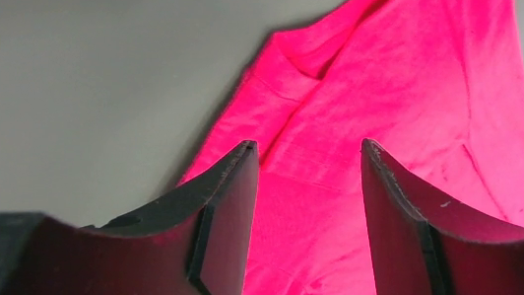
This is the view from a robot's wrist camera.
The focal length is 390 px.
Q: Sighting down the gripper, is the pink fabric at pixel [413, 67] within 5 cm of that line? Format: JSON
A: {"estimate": false}
